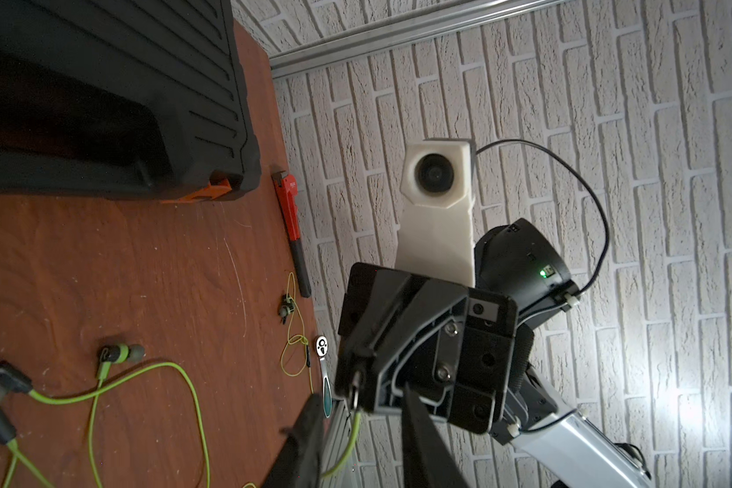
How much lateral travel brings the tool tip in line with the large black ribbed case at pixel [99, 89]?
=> left: 13.6 centimetres
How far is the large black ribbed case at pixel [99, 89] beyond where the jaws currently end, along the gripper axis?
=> ~10.2 centimetres
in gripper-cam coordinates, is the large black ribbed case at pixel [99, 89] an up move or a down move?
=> up
